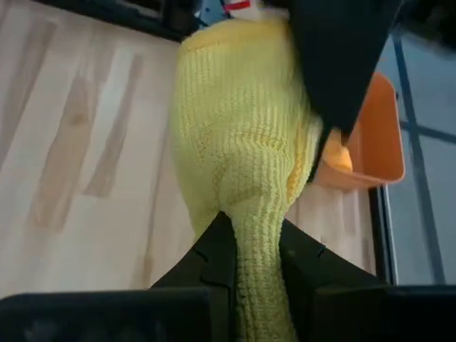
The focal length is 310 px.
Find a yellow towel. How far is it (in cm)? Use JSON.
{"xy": [244, 127], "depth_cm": 10.1}
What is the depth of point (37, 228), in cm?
36.1
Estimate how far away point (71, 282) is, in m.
0.35
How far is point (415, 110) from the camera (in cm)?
201.1
